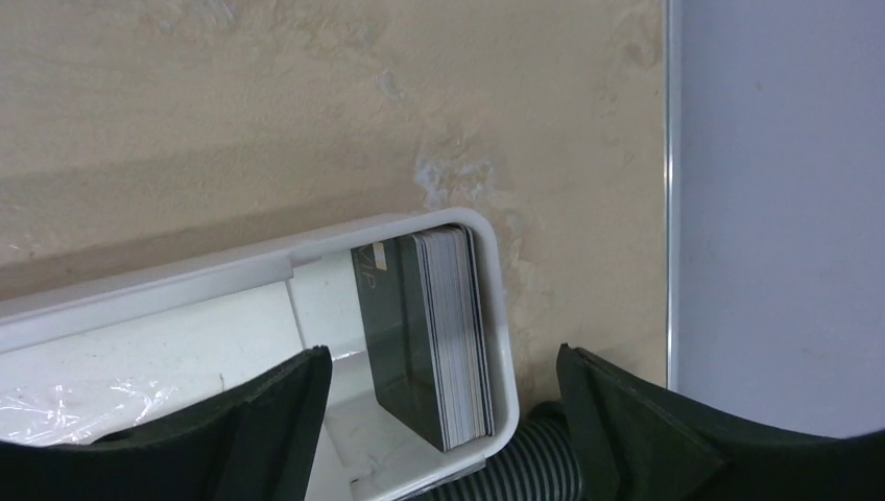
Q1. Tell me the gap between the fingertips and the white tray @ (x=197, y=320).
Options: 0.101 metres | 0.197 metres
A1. 0.101 metres

